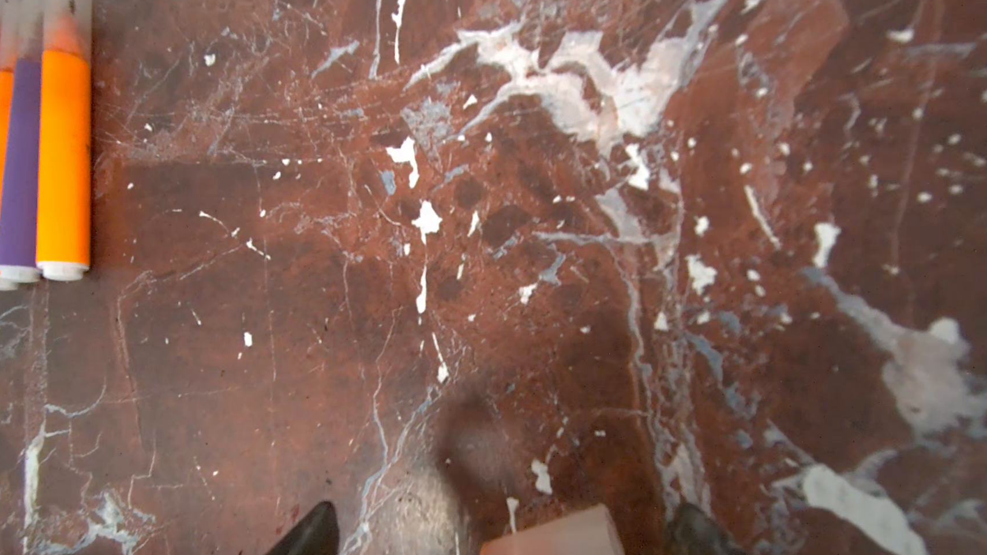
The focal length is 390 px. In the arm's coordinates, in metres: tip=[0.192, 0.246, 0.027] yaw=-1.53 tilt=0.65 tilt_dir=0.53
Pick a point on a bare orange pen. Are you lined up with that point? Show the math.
Bare orange pen: pixel (66, 60)
Where the gripper would land if lowered straight down: (517, 493)
Offset right in the image ≈ -0.211 m
Offset up in the image ≈ 0.162 m
Image right, in the arm's axes = (cos(yaw), sin(yaw)) = (cos(-1.53), sin(-1.53)) = (0.041, -0.999)
Image up, in the arm's axes = (-sin(yaw), cos(yaw)) = (0.999, 0.041)
Move = offset right × image right + offset up × image up = -0.211 × (0.041, -0.999) + 0.162 × (0.999, 0.041) = (0.153, 0.217) m
Target = tip + move = (0.192, 0.246) + (0.153, 0.217) = (0.345, 0.463) m
Distance to move = √(0.153² + 0.217²) = 0.266 m
Lined up (within 0.02 m)? 0.266 ≥ 0.02, so no
